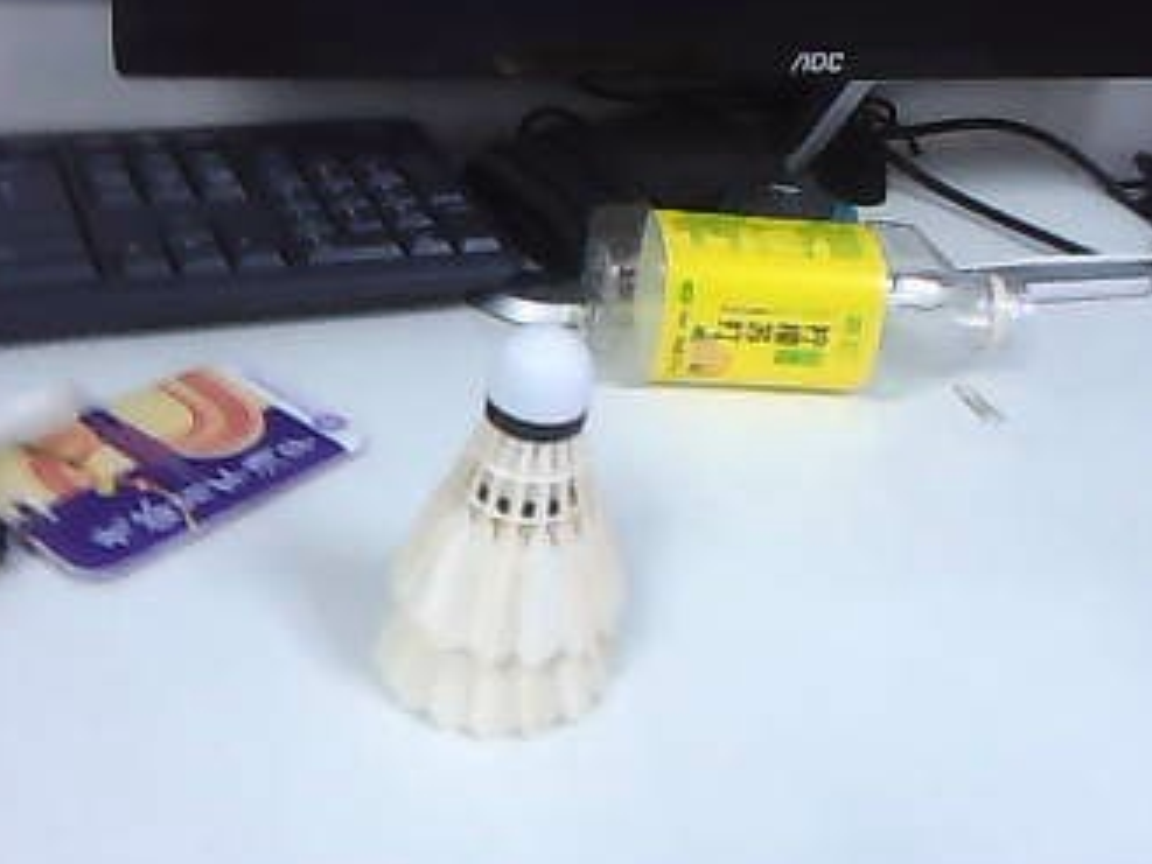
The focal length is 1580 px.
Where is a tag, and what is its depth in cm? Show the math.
Pixel: (148, 466)
Endpoints: (7, 524), (306, 413)
Size in pixels = √((306 - 7)² + (524 - 413)²) = 319 px
Real size ≈ 10.1 cm
Depth = focal length × real size / size in pixels = 1580 × 10.1 / 319 = 50.0 cm
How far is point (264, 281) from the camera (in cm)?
56.4
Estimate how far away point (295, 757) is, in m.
0.407
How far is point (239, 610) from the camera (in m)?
0.451
